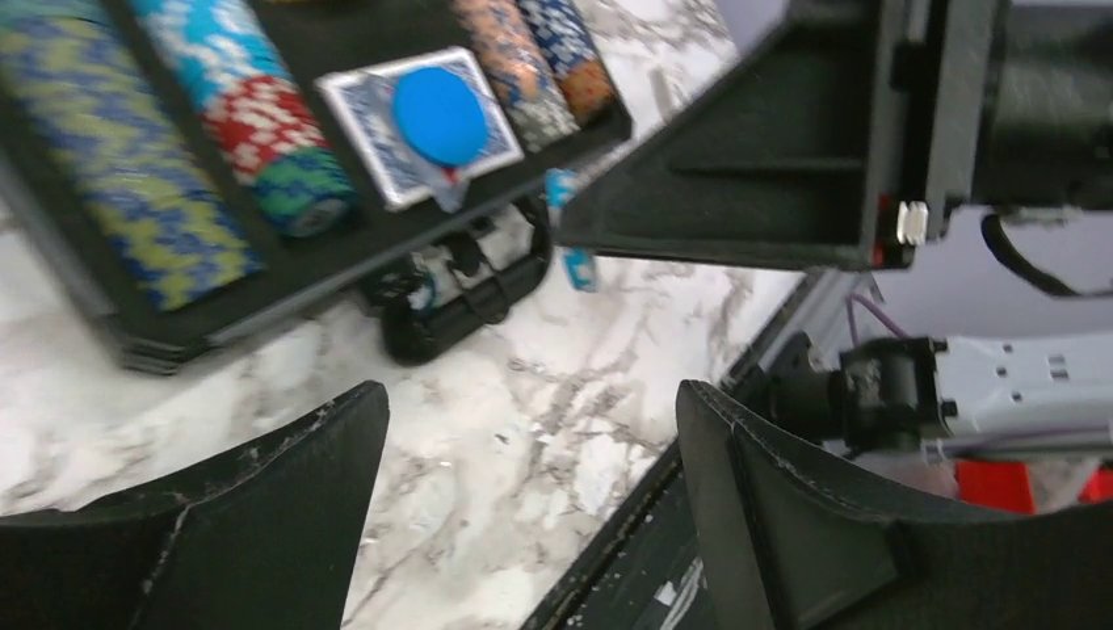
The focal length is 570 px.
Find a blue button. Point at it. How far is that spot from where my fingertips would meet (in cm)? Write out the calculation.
Where the fingertips would meet: pixel (533, 393), depth ≈ 14.9 cm
Blue button: pixel (439, 110), depth ≈ 27.1 cm
Forward = object depth - fingertip depth = 27.1 - 14.9 = 12.2 cm
Right of the fingertips ≈ -5.1 cm
Down from the fingertips ≈ -11.9 cm
Total distance = √(forward² + right² + down²) = √(12.2² + (-5.1)² + (-11.9)²) = 17.8 cm
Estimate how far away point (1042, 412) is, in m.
0.37
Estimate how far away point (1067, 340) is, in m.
0.37
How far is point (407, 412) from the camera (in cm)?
31.0
